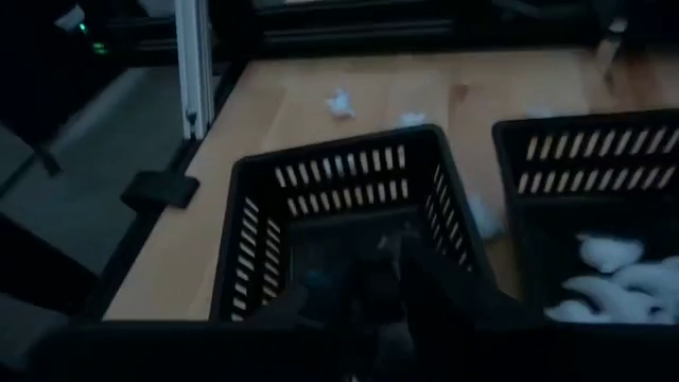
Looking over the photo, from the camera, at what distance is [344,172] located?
0.19 metres

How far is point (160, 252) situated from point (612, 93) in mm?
317

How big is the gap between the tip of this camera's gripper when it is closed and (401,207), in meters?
0.10

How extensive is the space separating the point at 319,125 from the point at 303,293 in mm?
203

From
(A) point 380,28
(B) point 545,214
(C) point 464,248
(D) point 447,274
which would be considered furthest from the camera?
(A) point 380,28

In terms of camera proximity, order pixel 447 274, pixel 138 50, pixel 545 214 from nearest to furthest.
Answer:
pixel 447 274 → pixel 545 214 → pixel 138 50

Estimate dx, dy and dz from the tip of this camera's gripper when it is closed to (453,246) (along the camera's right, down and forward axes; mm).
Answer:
(40, 6, 44)

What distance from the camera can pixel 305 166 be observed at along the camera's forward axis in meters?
0.19

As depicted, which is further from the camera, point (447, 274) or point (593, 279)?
point (593, 279)

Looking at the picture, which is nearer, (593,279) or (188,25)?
(593,279)

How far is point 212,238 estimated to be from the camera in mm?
218

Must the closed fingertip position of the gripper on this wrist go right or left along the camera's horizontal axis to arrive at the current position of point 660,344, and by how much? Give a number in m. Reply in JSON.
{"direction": "right", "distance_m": 0.022}

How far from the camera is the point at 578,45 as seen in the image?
0.26 meters

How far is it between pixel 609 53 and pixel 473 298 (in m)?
0.28

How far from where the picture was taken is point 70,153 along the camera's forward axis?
291 millimetres

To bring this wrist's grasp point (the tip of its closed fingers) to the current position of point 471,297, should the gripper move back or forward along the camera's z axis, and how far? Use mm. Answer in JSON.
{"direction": "back", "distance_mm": 42}

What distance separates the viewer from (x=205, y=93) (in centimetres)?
29.2

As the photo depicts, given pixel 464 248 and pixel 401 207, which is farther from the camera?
pixel 401 207

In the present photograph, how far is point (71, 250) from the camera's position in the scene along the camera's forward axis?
0.23m

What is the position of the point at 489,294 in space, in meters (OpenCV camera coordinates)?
(0.029, 0.020, 0.068)

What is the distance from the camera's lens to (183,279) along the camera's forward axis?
20.5 centimetres

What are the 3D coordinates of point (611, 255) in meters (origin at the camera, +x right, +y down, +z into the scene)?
(0.130, 0.030, 0.164)

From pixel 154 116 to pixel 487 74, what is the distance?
278 mm

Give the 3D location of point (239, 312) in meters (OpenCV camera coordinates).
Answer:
(-0.044, 0.053, 0.151)

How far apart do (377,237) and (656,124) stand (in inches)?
5.77

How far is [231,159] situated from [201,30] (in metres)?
0.12

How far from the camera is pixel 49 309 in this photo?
0.21 metres
